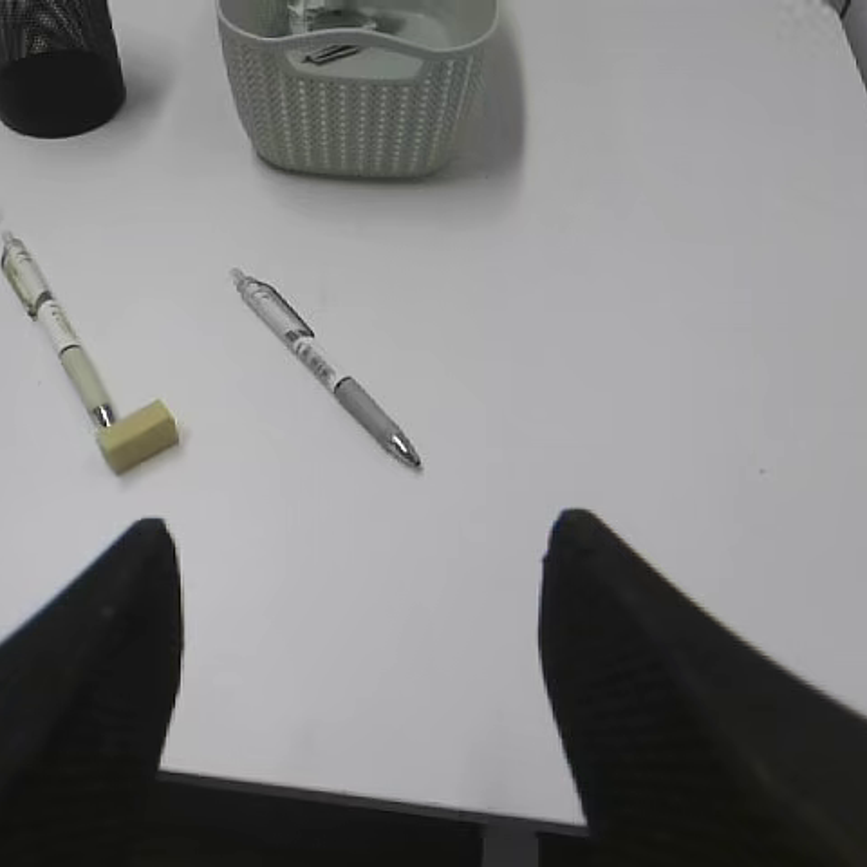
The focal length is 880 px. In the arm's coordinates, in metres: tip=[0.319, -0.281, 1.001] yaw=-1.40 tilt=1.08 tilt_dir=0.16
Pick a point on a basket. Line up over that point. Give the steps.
Basket: at (354, 82)
Where the gripper would land: below the picture
Offset right in the picture ≈ 0.003 m
Offset up in the picture ≈ 0.336 m
Picture right, in the arm's axes = (cos(yaw), sin(yaw)) = (cos(-1.40), sin(-1.40)) = (0.170, -0.985)
Picture up, in the arm's axes = (-sin(yaw), cos(yaw)) = (0.985, 0.170)
Move = offset right × picture right + offset up × picture up = 0.003 × (0.170, -0.985) + 0.336 × (0.985, 0.170) = (0.331, 0.054) m
New position = tip + move = (0.319, -0.281) + (0.331, 0.054) = (0.650, -0.227) m
Distance to move = √(0.331² + 0.054²) = 0.335 m
Lined up before moving (within 0.02 m)? 0.335 ≥ 0.02, so no
